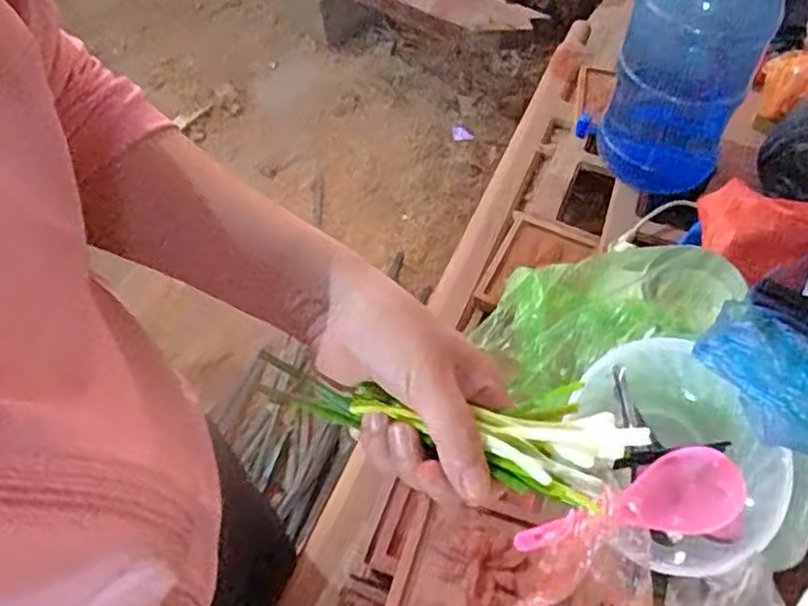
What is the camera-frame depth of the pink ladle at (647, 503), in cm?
56.2
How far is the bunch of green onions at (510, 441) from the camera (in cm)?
35.7
